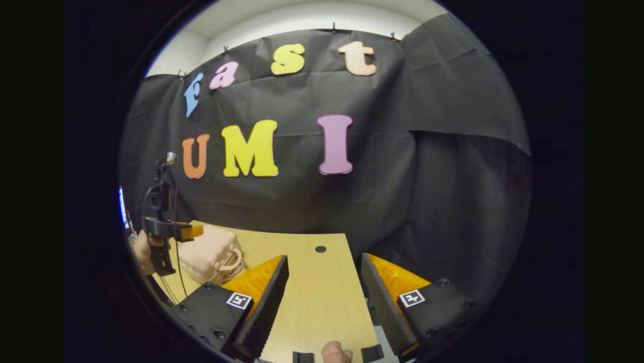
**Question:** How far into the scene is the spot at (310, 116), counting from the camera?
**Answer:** Depth: 76.2 cm.

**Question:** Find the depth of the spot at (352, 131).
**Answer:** The depth is 76.5 cm.

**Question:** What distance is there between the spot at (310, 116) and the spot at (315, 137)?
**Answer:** Roughly 11.8 cm in a straight line.

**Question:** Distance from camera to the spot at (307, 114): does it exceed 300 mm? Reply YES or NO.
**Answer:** YES

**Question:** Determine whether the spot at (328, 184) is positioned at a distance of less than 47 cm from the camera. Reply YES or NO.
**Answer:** NO

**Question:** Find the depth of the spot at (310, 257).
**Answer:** That's 68.8 cm.

